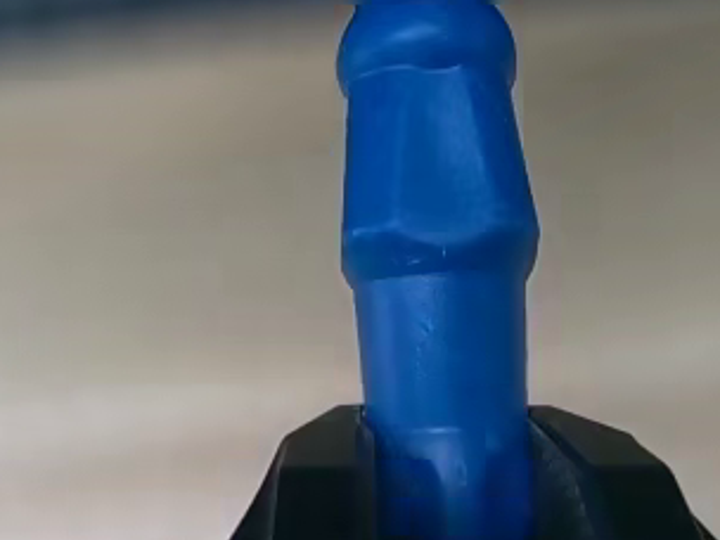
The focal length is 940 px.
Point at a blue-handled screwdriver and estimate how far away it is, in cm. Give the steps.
Position in the image: (436, 370)
Edge pixels: (366, 410), (525, 404)
Size in the image = sqrt((525 - 366)**2 + (410 - 404)**2) = 159 px
True size ~ 1.5 cm
Depth = focal length * true size / size in the image = 940 * 1.5 / 159 = 8.9 cm
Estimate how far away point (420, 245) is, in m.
0.088
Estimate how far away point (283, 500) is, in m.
0.076
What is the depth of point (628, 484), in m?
0.077
